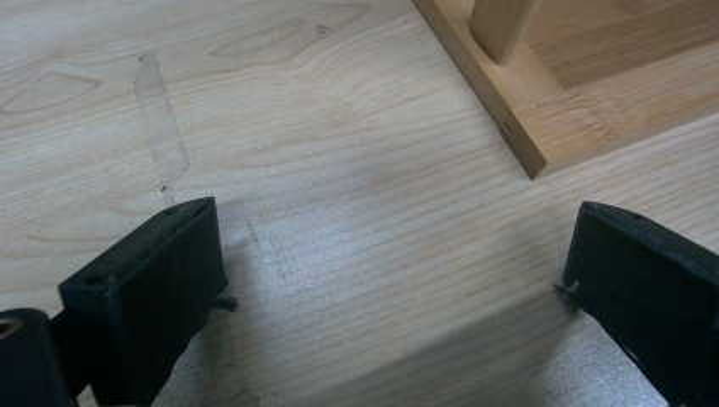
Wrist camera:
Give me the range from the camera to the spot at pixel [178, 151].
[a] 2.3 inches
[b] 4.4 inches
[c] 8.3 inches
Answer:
b
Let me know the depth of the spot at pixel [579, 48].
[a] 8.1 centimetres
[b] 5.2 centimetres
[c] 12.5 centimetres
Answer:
c
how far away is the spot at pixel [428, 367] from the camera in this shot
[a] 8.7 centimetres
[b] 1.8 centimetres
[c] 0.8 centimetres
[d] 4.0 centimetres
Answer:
a
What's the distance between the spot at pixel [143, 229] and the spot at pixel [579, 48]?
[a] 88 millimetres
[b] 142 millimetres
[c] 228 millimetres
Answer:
b
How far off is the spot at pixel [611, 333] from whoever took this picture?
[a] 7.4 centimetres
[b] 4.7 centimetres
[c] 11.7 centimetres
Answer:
a
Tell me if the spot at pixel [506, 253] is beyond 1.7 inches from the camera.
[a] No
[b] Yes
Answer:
b
